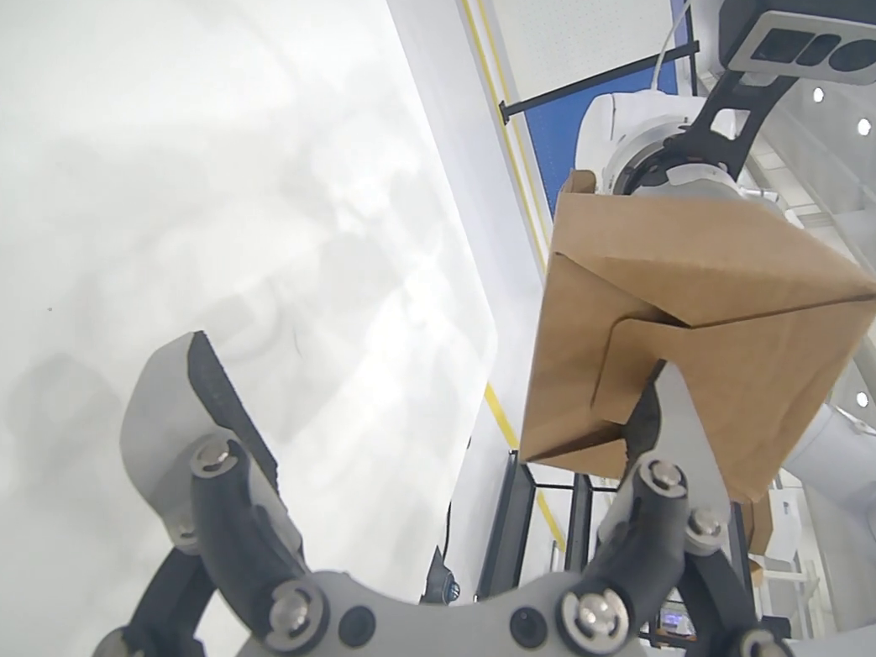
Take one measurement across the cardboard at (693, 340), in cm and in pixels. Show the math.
Actual size ~ 8.0 cm
Endpoints: (541, 313), (842, 368)
Apparent size = sqrt((842 - 541)**2 + (368 - 313)**2) = 306 px
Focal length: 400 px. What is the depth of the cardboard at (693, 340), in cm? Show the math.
Depth = focal length * actual size / apparent size = 400 * 8.0 / 306 = 10.5 cm
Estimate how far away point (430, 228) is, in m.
0.488
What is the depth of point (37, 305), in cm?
15.9
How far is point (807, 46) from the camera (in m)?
0.138
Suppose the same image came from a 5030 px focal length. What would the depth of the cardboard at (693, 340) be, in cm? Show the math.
Depth = focal length * actual size / apparent size = 5030 * 8.0 / 306 = 131.5 cm
